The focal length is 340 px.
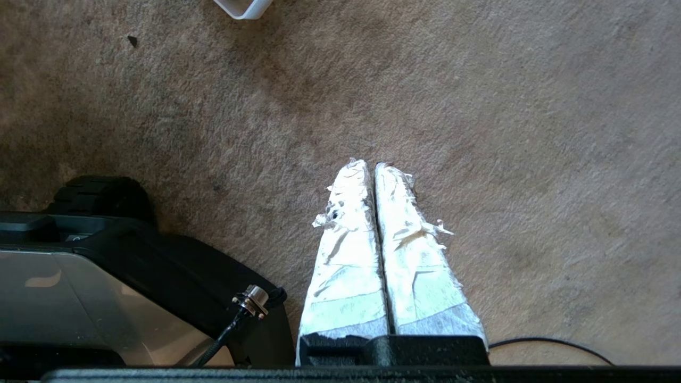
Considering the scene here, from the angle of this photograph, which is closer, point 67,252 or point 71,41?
point 67,252

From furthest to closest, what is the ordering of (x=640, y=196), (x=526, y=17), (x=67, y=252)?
(x=640, y=196) → (x=526, y=17) → (x=67, y=252)

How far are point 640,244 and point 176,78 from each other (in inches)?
29.19

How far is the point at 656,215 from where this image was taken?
521 millimetres

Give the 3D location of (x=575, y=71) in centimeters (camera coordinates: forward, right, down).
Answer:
(45.3, 31.4, -16.5)

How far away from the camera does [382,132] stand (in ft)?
1.574

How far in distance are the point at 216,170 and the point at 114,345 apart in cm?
26.2

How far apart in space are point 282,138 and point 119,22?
255mm

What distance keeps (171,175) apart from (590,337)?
74.7cm

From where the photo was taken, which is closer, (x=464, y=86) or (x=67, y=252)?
(x=67, y=252)

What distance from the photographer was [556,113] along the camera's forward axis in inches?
18.54

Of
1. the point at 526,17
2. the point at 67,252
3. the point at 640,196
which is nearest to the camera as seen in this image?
the point at 67,252

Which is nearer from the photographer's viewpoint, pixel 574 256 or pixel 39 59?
pixel 39 59

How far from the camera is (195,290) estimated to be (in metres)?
0.317

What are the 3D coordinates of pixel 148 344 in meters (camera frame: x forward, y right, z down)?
(0.296, -0.168, 0.131)

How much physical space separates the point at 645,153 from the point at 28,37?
2.851 ft

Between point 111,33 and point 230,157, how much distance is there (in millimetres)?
219

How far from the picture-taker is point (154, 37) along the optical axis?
446 millimetres

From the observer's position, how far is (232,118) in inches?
18.77

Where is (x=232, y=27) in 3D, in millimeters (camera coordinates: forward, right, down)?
(441, -142, -216)

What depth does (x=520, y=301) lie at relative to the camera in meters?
0.568

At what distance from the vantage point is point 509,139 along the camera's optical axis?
0.481 m

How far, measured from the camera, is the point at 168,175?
50.3 centimetres
